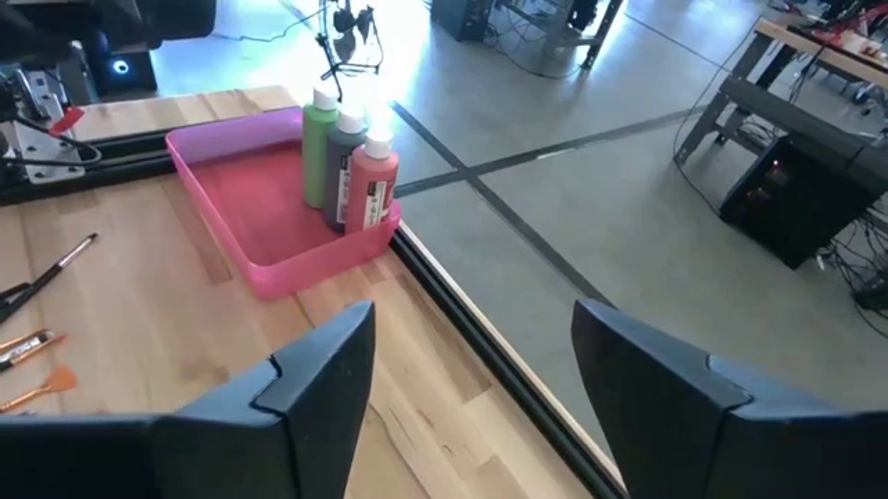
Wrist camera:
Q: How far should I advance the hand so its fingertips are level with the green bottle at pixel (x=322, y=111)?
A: 41.4 cm
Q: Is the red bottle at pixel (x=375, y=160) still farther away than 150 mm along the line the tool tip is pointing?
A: yep
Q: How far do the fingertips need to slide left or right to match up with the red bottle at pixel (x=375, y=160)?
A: left 7.9 cm
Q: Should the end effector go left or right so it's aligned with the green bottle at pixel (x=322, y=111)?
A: left
